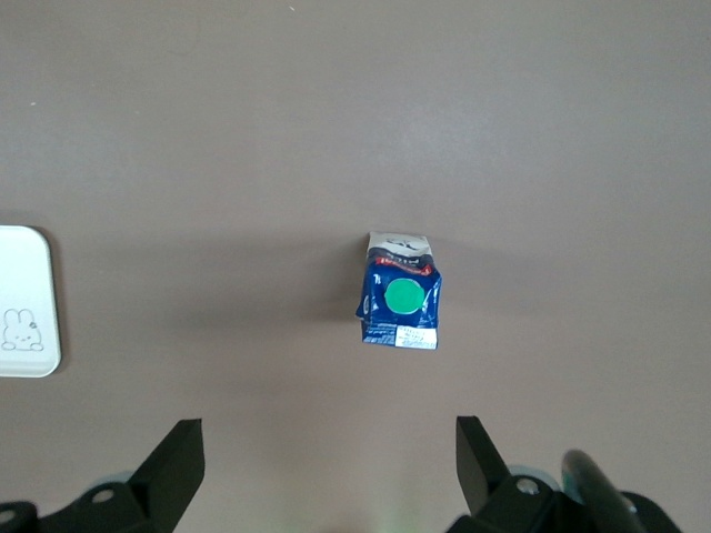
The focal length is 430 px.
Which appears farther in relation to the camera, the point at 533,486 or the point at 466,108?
the point at 466,108

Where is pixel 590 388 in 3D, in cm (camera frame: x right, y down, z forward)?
(33.6, 17.3, 61.6)

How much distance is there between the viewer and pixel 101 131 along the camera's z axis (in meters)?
0.562

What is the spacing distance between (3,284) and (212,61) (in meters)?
0.431

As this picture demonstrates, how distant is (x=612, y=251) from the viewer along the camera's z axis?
577mm

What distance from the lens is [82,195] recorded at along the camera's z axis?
58.0 centimetres

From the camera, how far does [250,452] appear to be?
65.0cm

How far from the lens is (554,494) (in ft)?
0.347

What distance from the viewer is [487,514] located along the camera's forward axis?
0.287 ft

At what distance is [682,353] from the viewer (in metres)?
0.603

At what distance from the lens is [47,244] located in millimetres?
591

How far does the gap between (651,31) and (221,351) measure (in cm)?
69.8

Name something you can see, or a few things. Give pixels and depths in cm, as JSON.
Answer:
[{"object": "tray", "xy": [26, 300], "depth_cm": 60.5}]

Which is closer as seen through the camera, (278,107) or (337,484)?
(278,107)

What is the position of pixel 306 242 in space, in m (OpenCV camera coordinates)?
(-0.071, -0.035, 0.585)

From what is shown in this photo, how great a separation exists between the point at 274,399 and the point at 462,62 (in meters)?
0.526

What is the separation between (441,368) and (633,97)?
433 mm
